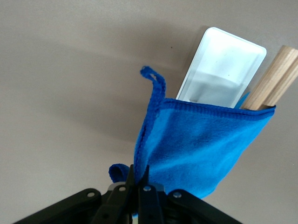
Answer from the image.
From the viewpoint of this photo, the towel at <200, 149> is 0.167 m away.
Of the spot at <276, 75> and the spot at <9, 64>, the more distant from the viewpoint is the spot at <9, 64>.
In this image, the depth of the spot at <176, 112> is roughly 0.145 m.
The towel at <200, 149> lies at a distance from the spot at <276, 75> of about 0.100 m.
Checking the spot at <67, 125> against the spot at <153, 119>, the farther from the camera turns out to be the spot at <67, 125>.
